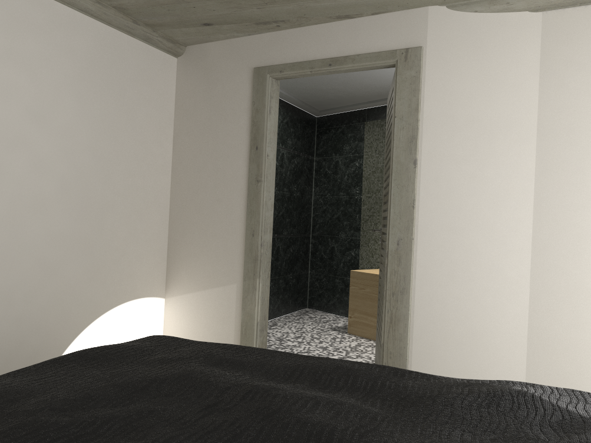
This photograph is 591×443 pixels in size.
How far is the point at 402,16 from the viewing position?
11.6 ft

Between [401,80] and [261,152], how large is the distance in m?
1.31

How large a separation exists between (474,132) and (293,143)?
12.8 feet

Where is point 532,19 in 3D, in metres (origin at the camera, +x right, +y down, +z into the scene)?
(1.51, -1.30, 3.10)

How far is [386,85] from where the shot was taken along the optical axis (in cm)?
562

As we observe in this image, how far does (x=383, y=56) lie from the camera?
141 inches

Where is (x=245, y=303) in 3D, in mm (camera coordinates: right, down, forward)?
(-397, 669, 4289)

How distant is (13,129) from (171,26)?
1471 mm

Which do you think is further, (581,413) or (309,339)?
(309,339)

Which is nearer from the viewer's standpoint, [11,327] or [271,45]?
[11,327]

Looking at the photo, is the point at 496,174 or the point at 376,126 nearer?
the point at 496,174

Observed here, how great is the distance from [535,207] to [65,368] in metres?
2.64

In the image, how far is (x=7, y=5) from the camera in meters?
3.48

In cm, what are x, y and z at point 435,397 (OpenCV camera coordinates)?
(40, 51, 143)

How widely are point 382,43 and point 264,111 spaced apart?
3.67 ft

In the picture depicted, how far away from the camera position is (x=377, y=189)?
651cm

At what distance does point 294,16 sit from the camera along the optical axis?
12.6ft

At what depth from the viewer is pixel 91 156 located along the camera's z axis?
4.08 metres

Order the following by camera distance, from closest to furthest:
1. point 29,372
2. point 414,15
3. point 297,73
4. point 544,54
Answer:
point 29,372 → point 544,54 → point 414,15 → point 297,73

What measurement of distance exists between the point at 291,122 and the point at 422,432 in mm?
5934

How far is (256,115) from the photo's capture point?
4270 mm

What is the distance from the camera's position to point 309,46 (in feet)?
13.1

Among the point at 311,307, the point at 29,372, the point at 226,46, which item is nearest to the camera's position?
the point at 29,372
